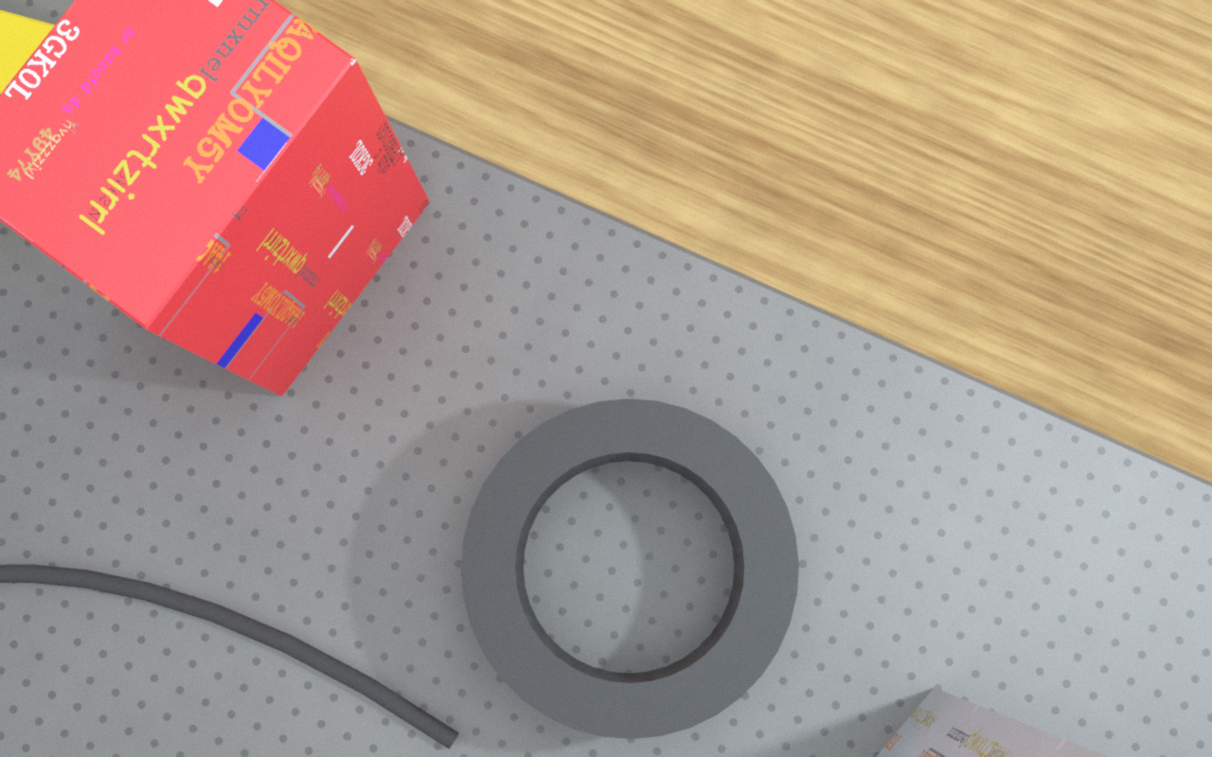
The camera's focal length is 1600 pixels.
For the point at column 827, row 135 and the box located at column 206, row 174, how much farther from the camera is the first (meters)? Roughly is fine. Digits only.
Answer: 0.96
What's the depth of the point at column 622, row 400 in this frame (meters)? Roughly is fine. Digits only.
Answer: 0.53
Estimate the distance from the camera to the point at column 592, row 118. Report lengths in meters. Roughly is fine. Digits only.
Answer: 1.38
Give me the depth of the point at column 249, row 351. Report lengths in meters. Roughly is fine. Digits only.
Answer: 0.51
